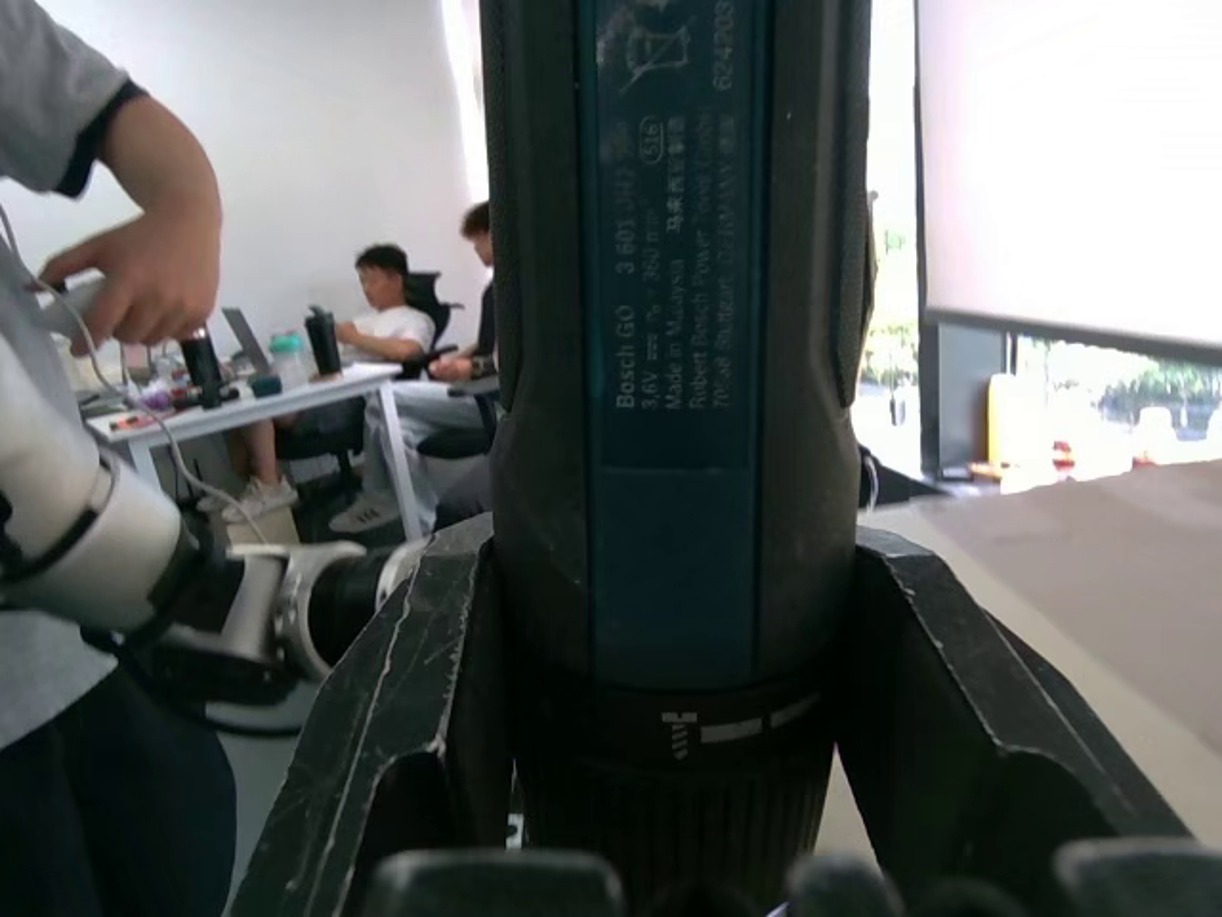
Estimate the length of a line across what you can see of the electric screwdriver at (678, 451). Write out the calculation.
Physical size ≈ 3.4 cm
Endpoints: (495, 451), (856, 451)
Apparent size = 856 − 495 = 361 px
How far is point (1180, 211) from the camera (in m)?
0.898
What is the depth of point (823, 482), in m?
0.069
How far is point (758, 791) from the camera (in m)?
0.076
